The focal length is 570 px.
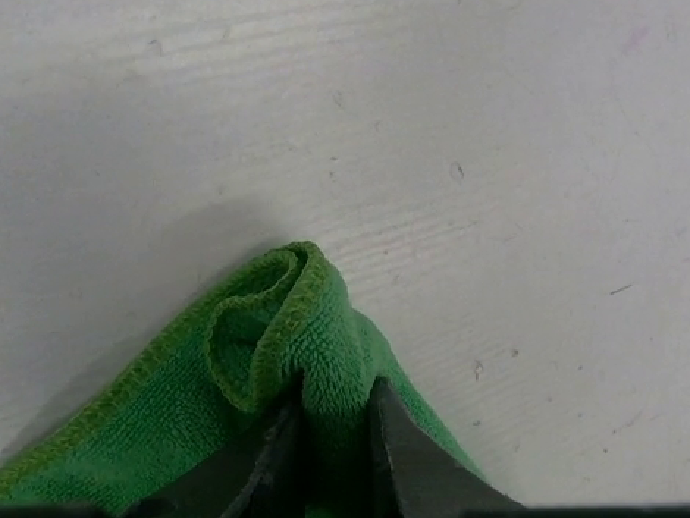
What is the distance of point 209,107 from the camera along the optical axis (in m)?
0.14

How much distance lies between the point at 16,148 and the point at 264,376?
0.07 m

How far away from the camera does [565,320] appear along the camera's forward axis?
0.20m

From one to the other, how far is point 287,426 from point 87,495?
69mm

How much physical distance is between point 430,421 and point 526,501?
6.4 centimetres

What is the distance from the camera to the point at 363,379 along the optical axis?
139 millimetres

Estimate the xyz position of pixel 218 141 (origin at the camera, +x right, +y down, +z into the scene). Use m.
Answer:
(-0.031, -0.029, 0.143)

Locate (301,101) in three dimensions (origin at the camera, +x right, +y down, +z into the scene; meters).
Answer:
(-0.011, -0.040, 0.148)

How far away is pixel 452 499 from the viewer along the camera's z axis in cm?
7.3

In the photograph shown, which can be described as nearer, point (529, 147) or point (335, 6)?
point (335, 6)

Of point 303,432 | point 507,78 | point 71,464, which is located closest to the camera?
point 303,432

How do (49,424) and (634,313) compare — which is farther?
(634,313)

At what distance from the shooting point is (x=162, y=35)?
0.14 m

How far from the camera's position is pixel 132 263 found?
14.2 centimetres

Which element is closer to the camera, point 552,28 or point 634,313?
point 552,28

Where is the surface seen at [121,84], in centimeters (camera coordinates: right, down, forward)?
(-5.1, -3.9, 13.4)

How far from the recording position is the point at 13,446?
0.14m

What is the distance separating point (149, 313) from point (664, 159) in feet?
0.57

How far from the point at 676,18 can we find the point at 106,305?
0.636 ft

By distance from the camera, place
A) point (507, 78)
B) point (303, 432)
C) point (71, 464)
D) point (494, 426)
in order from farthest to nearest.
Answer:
1. point (494, 426)
2. point (507, 78)
3. point (71, 464)
4. point (303, 432)

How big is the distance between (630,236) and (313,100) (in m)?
0.12

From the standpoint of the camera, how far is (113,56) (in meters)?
0.13

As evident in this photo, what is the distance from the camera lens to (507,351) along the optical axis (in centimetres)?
18.8
